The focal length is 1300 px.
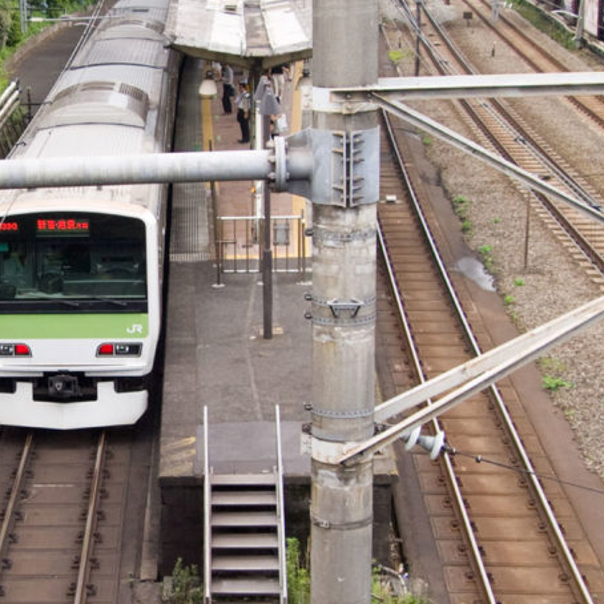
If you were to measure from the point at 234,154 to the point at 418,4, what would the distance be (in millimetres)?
31461

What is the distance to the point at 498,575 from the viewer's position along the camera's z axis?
39.2 ft

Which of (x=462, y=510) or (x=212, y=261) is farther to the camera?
(x=212, y=261)

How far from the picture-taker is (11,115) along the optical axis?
968 inches

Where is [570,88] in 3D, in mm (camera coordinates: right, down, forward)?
(1071, -853, 5215)

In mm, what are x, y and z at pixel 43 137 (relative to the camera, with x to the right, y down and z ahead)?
(-3115, -1978, 15633)

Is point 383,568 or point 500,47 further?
point 500,47

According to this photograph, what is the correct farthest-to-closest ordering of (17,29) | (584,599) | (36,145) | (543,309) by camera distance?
(17,29), (543,309), (36,145), (584,599)

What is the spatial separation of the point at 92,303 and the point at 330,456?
8.53 meters

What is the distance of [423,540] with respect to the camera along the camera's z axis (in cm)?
1263

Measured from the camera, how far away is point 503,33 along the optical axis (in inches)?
1672

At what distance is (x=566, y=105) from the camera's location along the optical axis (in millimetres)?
31123

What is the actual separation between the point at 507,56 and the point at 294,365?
2587cm

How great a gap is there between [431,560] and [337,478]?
7185mm

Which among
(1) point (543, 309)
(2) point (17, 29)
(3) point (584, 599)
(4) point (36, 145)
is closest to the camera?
(3) point (584, 599)

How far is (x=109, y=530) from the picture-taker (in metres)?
12.9

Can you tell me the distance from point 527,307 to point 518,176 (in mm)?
13574

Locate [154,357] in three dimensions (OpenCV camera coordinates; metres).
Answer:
(-1.68, 0.63, 14.85)

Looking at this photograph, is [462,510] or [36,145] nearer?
[462,510]

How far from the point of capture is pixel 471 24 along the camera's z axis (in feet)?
146

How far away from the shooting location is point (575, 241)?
69.5 feet

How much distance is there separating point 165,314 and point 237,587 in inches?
227

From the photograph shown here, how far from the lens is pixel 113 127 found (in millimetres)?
15903
